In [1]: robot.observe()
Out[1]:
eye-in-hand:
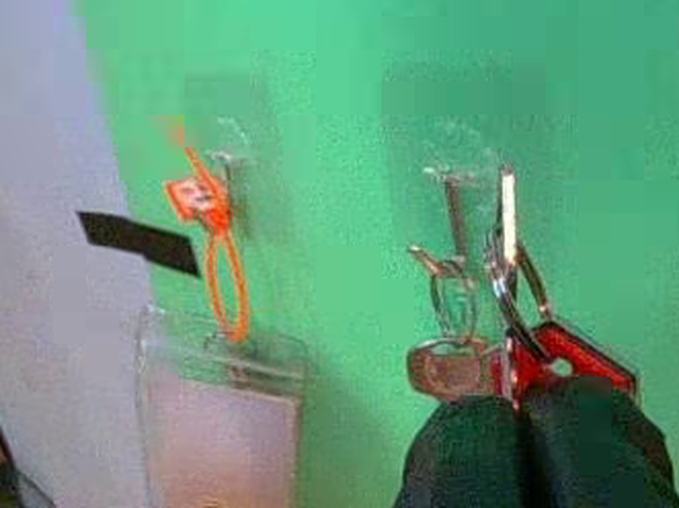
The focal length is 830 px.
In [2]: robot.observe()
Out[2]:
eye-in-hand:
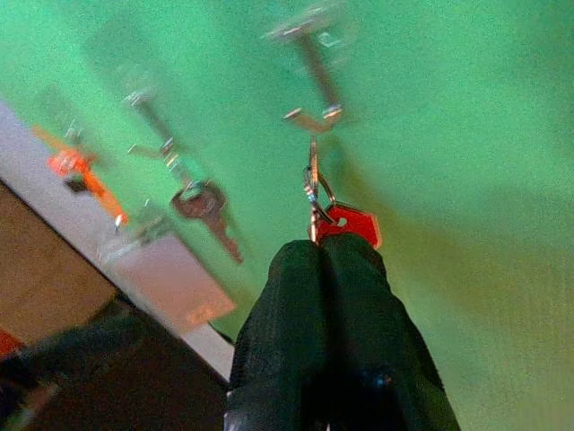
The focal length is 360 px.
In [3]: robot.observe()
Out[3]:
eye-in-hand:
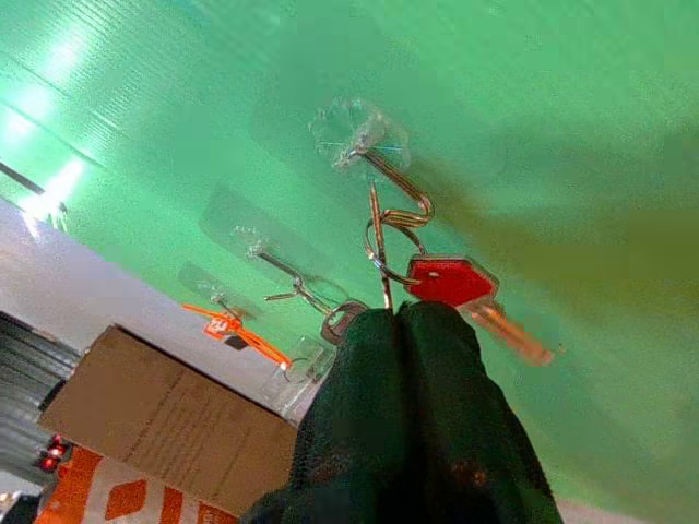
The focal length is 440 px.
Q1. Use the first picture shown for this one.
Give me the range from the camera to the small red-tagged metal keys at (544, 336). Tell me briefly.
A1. That's 10 centimetres.

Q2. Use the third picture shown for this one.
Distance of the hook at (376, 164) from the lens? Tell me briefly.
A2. About 12 centimetres from the camera.

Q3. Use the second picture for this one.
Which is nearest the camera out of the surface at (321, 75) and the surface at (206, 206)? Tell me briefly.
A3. The surface at (321, 75) is closest.

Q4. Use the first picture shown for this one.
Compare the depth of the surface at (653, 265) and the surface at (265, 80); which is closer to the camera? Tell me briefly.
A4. It looks like the surface at (653, 265) is nearer.

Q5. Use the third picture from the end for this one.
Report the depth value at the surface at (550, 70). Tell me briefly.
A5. I'd estimate 14 centimetres.

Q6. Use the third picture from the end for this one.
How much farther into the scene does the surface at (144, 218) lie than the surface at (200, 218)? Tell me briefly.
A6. Depth difference is 4 centimetres.

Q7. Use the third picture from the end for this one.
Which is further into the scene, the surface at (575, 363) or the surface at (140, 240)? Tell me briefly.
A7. The more distant is the surface at (140, 240).

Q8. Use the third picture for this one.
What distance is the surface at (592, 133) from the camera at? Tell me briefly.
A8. Maybe 9 centimetres.

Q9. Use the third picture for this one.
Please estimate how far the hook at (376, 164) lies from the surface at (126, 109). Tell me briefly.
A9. Best guess: 10 centimetres.

